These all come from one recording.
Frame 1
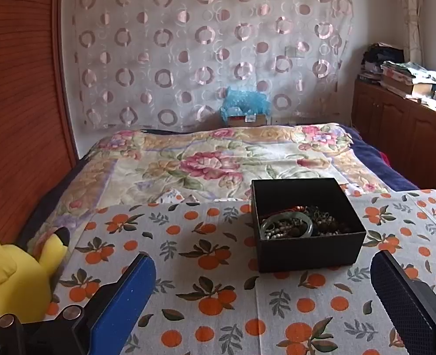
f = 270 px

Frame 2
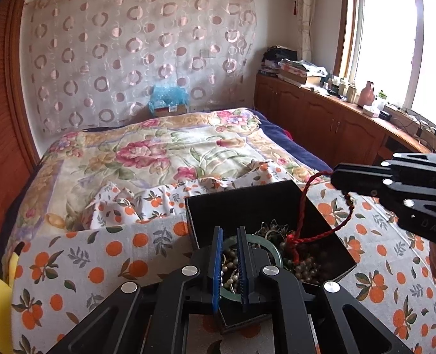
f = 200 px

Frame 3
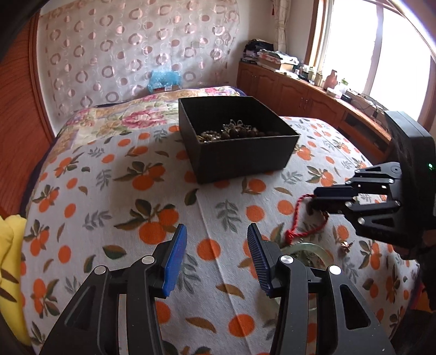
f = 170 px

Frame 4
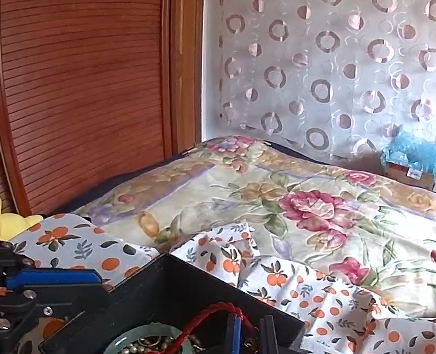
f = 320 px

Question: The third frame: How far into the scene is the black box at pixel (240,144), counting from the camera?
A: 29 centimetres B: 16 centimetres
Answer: B

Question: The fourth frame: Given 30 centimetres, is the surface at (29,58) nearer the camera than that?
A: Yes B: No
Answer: B

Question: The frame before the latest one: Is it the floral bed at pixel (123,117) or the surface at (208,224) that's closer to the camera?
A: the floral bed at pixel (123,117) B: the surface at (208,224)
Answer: B

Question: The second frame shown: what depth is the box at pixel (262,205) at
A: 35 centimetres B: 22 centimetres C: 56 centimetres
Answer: B

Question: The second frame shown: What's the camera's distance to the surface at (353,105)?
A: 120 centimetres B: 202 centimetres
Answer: A

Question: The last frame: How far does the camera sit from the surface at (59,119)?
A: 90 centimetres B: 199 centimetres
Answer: A

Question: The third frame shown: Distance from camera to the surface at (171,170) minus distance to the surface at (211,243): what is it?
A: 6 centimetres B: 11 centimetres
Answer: A

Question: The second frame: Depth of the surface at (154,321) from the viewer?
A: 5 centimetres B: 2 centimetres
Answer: A

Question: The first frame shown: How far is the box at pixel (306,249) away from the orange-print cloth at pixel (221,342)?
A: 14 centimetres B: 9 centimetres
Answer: A

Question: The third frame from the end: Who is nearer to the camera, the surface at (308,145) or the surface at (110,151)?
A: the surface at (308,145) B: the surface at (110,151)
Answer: B

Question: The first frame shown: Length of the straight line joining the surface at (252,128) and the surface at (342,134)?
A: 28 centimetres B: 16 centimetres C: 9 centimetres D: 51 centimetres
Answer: D

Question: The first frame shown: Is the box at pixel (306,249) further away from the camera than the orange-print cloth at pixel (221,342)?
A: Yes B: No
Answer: A

